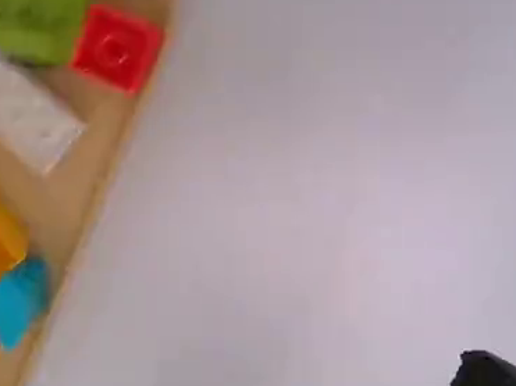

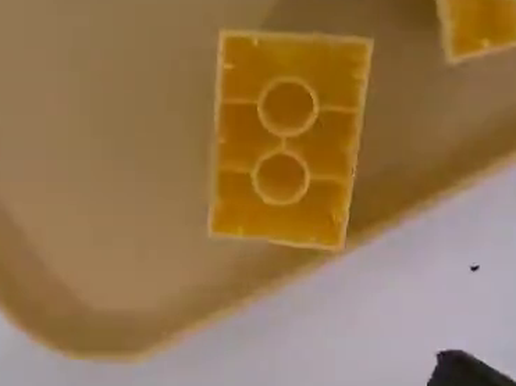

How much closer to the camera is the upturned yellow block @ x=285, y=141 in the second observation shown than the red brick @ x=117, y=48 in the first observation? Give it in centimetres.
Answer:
11.7 cm.
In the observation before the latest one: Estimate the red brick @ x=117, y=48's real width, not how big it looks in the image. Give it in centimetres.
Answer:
Roughly 3.4 cm.
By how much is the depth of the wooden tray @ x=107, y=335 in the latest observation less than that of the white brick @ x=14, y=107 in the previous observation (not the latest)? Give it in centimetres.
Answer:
9.1 cm.
